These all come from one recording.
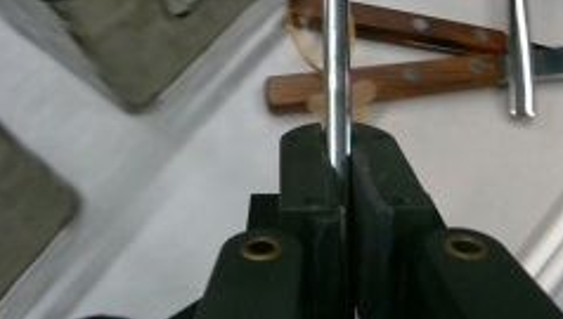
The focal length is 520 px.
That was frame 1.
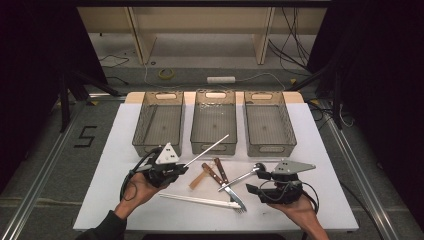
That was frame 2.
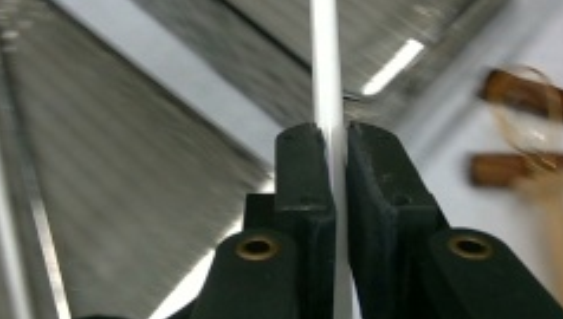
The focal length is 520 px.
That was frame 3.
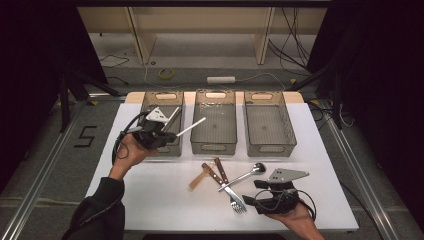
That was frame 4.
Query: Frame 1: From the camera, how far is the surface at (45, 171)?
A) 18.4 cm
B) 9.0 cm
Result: A
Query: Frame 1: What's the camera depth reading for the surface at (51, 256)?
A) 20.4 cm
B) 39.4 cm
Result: A
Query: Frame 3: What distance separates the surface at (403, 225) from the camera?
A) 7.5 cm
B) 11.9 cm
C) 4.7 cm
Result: A
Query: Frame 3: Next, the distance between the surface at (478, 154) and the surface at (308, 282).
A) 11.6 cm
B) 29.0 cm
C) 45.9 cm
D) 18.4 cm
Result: D
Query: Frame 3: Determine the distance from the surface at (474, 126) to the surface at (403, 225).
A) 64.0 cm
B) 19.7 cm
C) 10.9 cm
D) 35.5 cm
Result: B
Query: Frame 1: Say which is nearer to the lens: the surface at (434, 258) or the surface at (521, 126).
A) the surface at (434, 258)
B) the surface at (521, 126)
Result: A
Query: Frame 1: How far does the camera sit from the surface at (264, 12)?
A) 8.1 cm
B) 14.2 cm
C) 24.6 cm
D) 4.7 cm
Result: C
